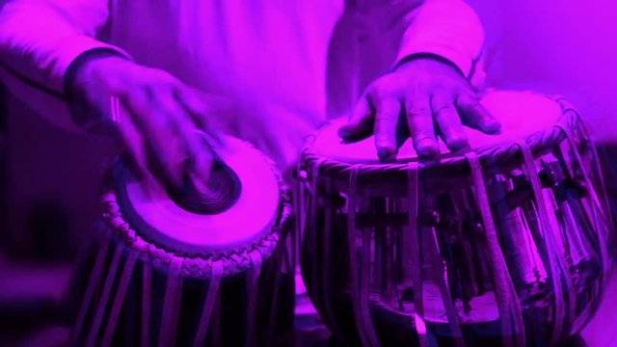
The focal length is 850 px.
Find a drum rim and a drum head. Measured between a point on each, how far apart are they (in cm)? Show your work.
Drum rim: at (452, 160), depth ≈ 64.6 cm
Drum head: at (497, 102), depth ≈ 74.5 cm
Offset in the image plane ≈ 7.7 cm
Depth offset = 74.5 - 64.6 = 9.9 cm
Total distance = sqrt(offset in the image plane^2 + depth offset^2) = sqrt(7.7^2 + 9.9^2) = 12.5 cm
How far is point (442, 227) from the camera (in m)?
0.66
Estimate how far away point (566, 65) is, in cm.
79.4
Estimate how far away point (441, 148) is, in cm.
66.1
